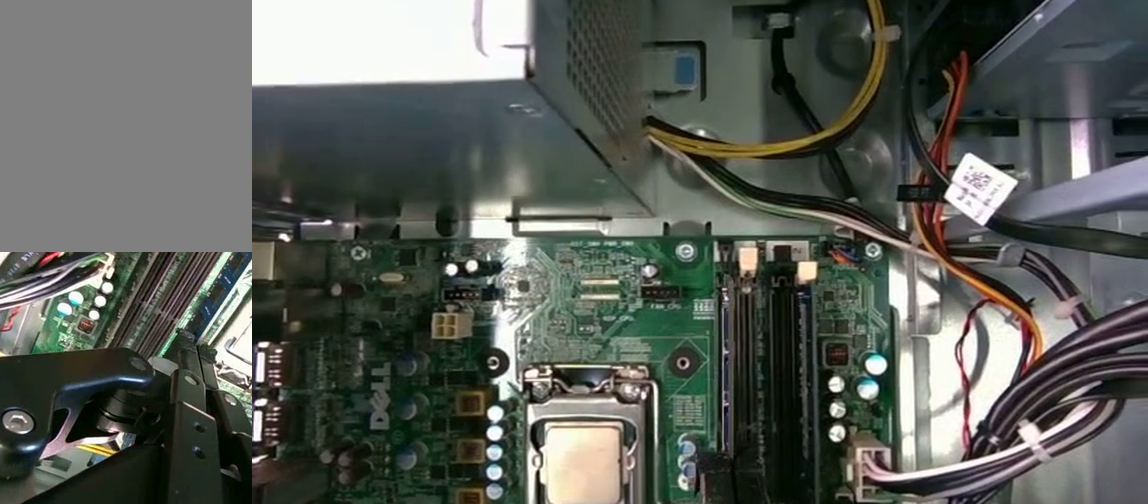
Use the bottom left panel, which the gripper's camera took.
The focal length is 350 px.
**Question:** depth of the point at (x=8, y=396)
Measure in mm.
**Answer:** 79 millimetres

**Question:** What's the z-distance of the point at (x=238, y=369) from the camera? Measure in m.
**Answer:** 0.21 metres

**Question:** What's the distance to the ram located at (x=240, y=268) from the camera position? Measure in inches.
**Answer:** 7 inches

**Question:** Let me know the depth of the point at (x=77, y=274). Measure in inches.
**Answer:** 6 inches

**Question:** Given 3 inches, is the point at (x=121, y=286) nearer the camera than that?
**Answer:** No

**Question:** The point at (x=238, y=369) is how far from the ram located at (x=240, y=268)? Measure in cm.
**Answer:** 6 centimetres

